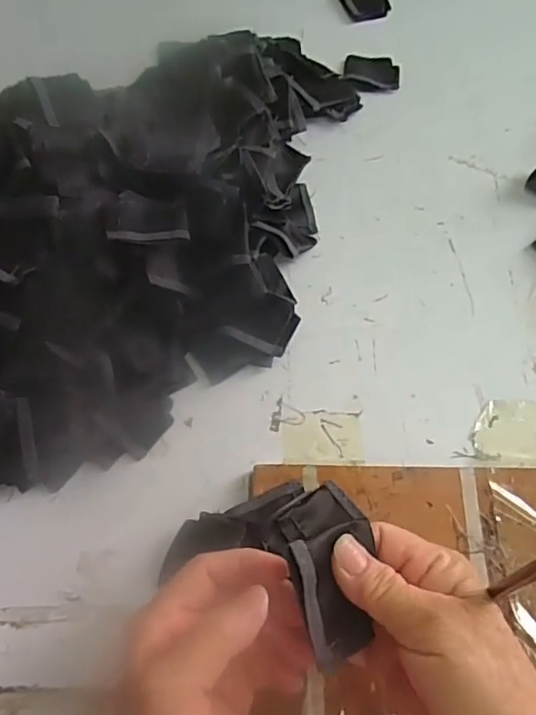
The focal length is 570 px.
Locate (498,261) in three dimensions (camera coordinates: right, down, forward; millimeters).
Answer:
(186, -78, 463)

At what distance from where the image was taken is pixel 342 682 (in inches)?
12.37

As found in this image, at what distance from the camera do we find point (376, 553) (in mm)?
262

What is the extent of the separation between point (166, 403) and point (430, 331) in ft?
0.667

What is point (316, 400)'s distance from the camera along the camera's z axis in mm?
412

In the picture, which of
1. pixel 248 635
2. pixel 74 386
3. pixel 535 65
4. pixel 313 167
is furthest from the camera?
pixel 535 65

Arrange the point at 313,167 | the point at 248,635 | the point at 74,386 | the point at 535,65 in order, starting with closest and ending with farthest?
the point at 248,635 < the point at 74,386 < the point at 313,167 < the point at 535,65

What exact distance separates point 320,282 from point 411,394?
11.9 centimetres

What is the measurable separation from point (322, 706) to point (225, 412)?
194 mm

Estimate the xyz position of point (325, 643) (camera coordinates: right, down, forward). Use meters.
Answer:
(0.025, 0.122, 0.239)

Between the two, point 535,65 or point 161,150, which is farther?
point 535,65

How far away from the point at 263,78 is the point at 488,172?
0.213m

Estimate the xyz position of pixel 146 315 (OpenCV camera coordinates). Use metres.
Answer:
(-0.085, -0.029, 0.404)

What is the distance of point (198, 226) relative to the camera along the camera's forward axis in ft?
1.344

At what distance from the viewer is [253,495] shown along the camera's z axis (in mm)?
370

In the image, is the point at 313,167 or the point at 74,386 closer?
the point at 74,386

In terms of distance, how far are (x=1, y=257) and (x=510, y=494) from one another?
1.180 ft

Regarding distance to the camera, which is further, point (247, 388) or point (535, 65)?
point (535, 65)

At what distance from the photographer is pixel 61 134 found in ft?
1.364

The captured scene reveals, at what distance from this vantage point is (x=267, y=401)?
414 mm

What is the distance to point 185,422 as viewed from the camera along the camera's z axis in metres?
0.409

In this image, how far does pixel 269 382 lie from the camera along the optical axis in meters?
0.421

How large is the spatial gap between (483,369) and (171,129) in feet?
0.956
